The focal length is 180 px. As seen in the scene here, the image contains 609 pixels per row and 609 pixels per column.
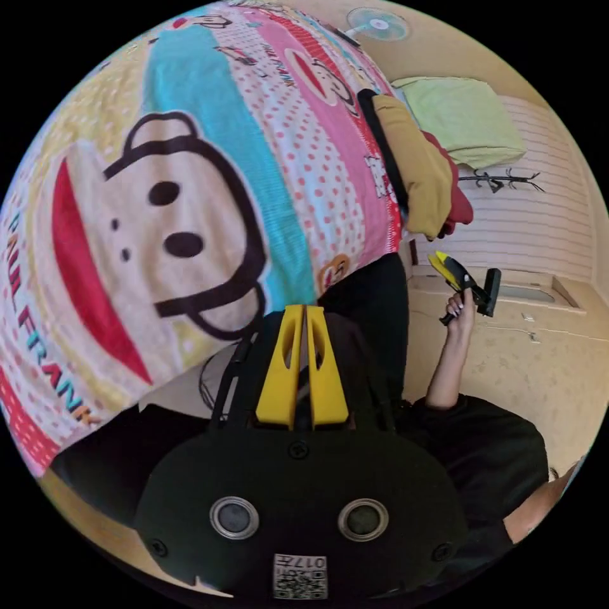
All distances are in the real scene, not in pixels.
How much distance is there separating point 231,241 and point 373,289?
1.080 ft

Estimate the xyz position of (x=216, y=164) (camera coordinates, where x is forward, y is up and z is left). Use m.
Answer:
(0.092, 0.106, 0.066)

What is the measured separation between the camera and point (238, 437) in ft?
0.16

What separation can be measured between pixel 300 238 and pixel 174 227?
4.13 inches

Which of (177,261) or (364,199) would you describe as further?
(364,199)

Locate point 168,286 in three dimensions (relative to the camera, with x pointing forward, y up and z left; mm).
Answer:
(86, 15, 81)

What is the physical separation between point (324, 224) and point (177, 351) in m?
0.17

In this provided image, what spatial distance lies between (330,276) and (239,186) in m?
0.14

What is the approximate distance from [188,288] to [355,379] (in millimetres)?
106

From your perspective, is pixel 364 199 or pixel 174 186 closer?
pixel 174 186

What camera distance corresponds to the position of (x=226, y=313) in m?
0.12

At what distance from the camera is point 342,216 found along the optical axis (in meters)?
0.19

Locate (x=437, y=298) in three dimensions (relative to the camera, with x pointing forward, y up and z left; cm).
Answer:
(137.2, 12.2, -118.0)

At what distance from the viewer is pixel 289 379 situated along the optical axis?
0.247ft

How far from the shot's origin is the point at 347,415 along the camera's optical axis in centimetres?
6.2

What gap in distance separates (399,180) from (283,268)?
360 millimetres

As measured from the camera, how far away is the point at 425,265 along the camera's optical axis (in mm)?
2257

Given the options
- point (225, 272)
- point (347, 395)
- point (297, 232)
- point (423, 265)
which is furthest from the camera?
point (423, 265)

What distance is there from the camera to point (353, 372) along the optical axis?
78 mm

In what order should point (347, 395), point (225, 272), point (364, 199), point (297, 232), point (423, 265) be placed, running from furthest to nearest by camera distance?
point (423, 265)
point (364, 199)
point (297, 232)
point (225, 272)
point (347, 395)

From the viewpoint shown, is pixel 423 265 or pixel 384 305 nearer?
pixel 384 305

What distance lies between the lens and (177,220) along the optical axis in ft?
0.27

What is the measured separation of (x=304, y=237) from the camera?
0.16 metres
